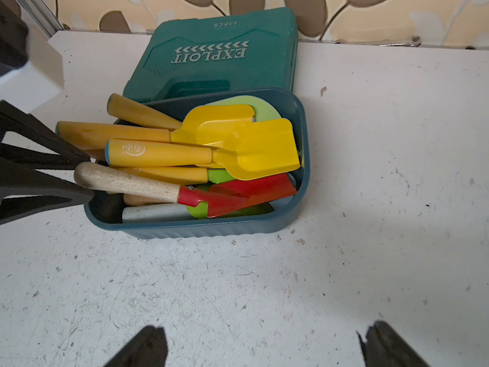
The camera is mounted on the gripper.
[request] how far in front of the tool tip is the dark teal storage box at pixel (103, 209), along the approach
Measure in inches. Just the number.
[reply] 7.4
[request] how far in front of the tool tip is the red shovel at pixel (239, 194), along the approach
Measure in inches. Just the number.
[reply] 7.1
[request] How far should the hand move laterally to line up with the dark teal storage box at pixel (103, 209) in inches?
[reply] left by 7.0
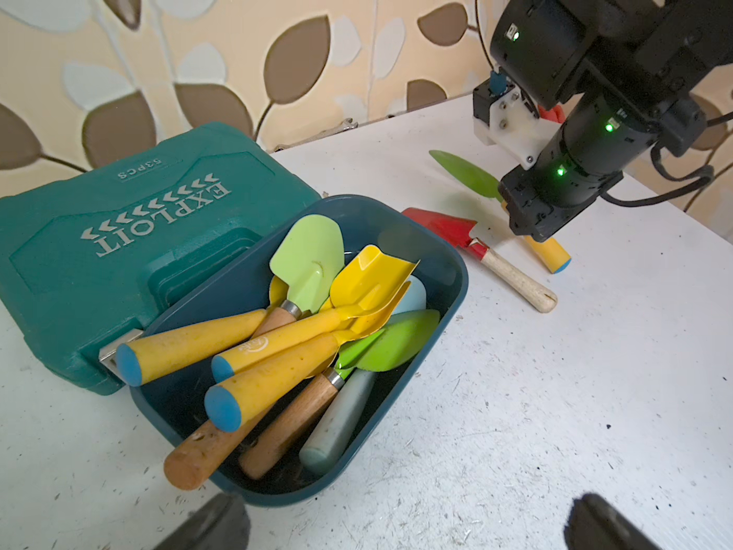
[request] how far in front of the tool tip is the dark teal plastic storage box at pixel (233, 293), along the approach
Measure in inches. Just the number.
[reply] 7.7
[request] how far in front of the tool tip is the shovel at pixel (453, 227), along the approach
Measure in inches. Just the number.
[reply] 13.2
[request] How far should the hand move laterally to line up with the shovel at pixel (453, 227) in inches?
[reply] right by 2.0
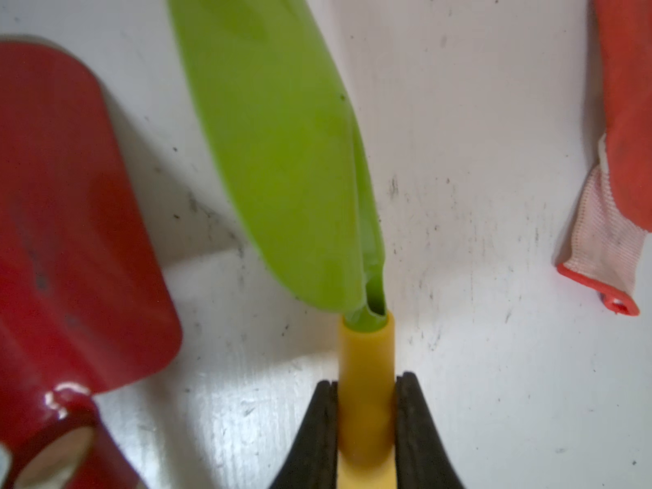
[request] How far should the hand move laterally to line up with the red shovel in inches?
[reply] left by 2.9
